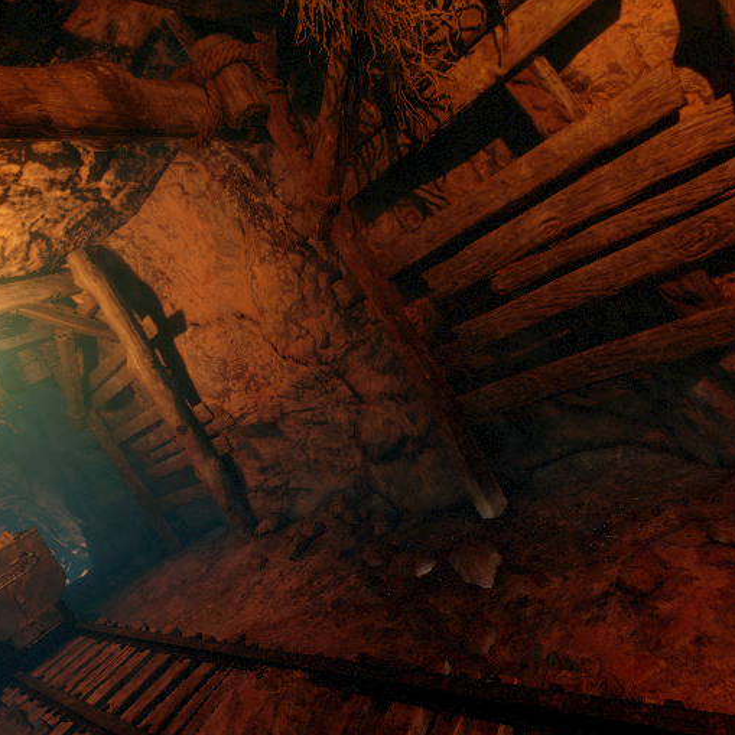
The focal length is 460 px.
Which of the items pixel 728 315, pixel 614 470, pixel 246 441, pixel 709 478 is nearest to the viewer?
pixel 728 315

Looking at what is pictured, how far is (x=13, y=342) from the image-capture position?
271 inches

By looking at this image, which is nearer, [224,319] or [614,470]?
[614,470]

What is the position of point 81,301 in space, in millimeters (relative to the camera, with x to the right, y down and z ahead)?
(-3837, -882, 6164)

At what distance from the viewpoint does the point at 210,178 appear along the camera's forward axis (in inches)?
199

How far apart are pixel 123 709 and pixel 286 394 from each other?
132 inches

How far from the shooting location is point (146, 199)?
5.69m

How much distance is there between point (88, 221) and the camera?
17.8 ft

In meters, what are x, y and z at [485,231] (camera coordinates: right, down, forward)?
(0.92, -1.05, 3.64)

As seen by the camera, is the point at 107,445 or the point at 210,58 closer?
the point at 210,58

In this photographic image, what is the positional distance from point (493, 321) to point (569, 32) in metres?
1.79

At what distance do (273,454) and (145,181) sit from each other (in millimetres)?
3661

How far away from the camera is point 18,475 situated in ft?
40.4

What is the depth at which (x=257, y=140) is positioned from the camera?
3747 mm

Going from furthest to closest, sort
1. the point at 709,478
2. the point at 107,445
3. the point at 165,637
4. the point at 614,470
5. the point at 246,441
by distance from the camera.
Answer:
the point at 107,445 → the point at 246,441 → the point at 165,637 → the point at 614,470 → the point at 709,478

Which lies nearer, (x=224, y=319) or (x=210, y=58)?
(x=210, y=58)

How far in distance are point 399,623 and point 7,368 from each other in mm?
7428

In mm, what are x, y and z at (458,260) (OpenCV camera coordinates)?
(665, -778, 3419)

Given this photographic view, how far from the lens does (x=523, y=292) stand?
379 cm

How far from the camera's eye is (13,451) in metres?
11.5

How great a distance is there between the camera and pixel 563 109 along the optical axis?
2.81m

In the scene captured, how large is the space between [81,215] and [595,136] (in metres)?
5.24

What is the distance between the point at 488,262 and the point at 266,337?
2879 mm
